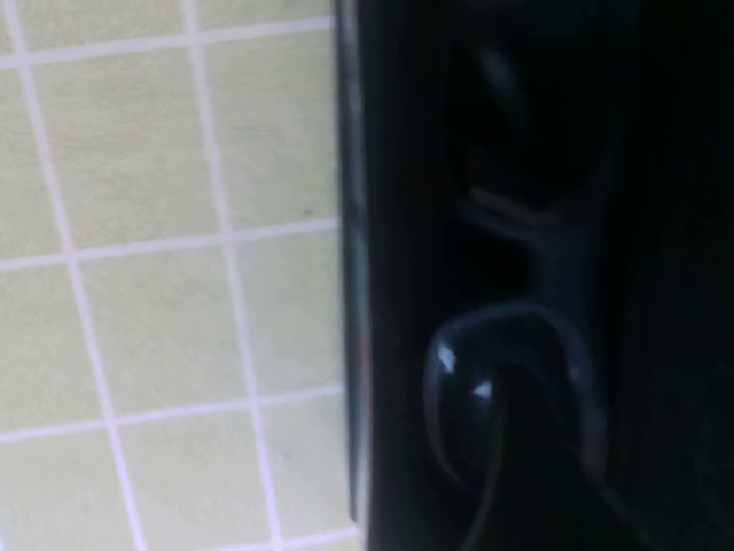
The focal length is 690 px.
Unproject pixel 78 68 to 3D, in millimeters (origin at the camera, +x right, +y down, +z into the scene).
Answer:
(-66, -51, 163)

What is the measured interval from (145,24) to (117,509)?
0.432ft

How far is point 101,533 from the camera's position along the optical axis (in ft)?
0.67

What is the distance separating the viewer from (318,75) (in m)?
0.17

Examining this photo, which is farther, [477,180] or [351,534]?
[351,534]

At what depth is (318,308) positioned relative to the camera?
7.33 inches

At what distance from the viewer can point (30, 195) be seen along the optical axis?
0.17 m

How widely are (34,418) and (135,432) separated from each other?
2.7cm

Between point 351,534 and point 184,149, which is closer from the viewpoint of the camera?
point 184,149

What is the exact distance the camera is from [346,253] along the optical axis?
18.2 cm

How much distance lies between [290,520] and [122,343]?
7.2cm

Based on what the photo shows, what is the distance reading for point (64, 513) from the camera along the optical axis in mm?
200

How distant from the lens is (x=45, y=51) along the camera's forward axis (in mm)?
161

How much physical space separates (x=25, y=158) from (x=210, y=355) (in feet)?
0.22

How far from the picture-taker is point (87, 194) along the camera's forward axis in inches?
6.78

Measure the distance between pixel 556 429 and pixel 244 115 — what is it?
112 millimetres

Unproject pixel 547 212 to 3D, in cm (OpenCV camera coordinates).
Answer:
(4.1, -1.7, 15.6)

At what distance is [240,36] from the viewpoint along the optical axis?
163 millimetres

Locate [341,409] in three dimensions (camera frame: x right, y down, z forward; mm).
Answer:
(-7, 34, 196)

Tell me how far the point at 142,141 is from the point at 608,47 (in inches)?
4.28
